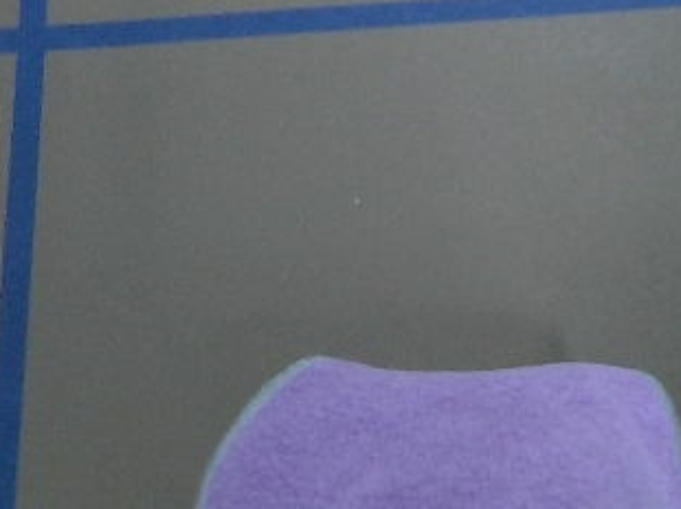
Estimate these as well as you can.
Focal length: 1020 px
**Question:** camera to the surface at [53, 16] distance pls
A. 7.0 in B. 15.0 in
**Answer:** B

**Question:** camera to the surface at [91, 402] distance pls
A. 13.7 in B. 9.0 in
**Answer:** A

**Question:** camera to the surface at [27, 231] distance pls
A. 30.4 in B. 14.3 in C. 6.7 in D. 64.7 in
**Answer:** B

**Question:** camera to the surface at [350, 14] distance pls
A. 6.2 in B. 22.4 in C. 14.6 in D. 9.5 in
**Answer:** C

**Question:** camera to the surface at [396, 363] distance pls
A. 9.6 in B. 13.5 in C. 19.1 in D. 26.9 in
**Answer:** B

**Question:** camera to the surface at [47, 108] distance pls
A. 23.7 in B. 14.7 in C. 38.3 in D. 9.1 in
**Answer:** B

